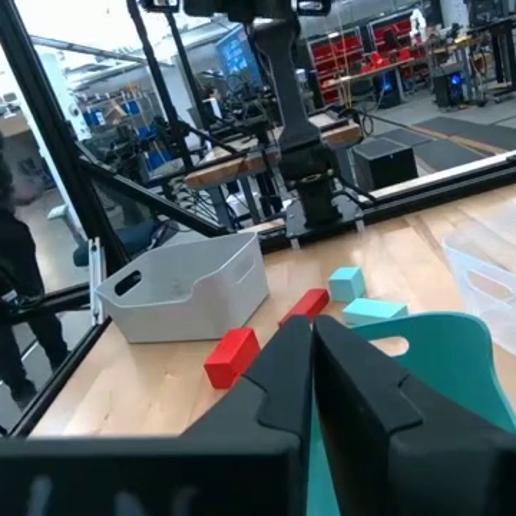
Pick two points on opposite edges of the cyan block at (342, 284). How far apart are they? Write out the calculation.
Actual span ≈ 4.0 cm
Opposite edges: (328, 284), (364, 284)
Span in pixels = 364 - 328 = 36 px
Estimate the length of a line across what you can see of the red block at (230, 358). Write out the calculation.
Actual span ≈ 6.5 cm
Opposite edges: (210, 383), (253, 330)
Span in pixels = √((253 - 210)² + (383 - 330)²) = 68 px
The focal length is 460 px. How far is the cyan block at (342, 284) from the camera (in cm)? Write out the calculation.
Depth = focal length × actual span / span in pixels = 460 × 4.0 / 36 = 51.1 cm
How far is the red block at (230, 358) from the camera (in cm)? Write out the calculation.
Depth = focal length × actual span / span in pixels = 460 × 6.5 / 68 = 44.0 cm
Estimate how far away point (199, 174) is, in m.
1.914
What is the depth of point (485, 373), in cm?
27.4
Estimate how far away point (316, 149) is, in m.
0.712
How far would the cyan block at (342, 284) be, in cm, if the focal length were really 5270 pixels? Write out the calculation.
Depth = focal length × actual span / span in pixels = 5270 × 4.0 / 36 = 585.6 cm
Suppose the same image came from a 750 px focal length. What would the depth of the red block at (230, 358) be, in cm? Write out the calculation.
Depth = focal length × actual span / span in pixels = 750 × 6.5 / 68 = 71.7 cm
